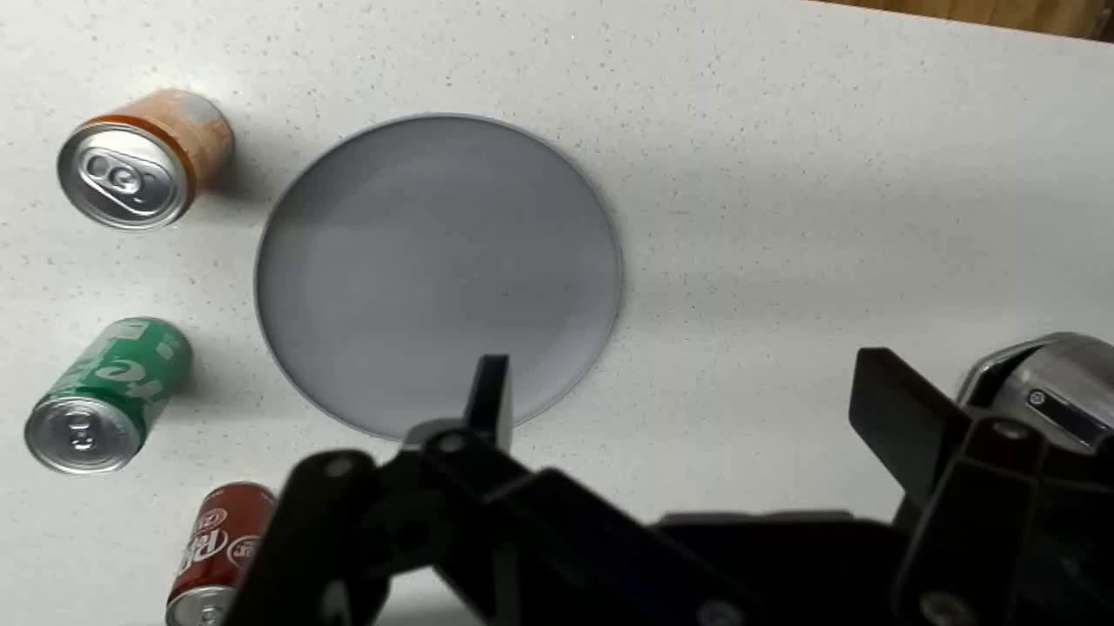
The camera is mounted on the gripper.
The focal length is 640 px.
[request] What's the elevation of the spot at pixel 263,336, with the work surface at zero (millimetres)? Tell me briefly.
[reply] It's 18 mm up.
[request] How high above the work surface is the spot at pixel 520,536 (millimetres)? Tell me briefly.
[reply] Its height is 380 mm.
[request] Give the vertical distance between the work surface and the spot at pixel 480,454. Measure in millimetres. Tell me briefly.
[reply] It's 358 mm up.
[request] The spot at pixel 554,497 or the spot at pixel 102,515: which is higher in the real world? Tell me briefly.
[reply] The spot at pixel 554,497 is higher.
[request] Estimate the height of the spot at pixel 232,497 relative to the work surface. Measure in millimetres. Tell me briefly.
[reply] It's 20 mm up.
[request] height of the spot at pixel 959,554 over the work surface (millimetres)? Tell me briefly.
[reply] It's 402 mm up.
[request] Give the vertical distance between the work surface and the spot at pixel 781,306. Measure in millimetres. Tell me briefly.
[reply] Its height is 0 mm.
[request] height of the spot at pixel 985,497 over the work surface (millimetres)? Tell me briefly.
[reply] Its height is 393 mm.
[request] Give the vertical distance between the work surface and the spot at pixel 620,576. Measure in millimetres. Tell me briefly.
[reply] It's 395 mm up.
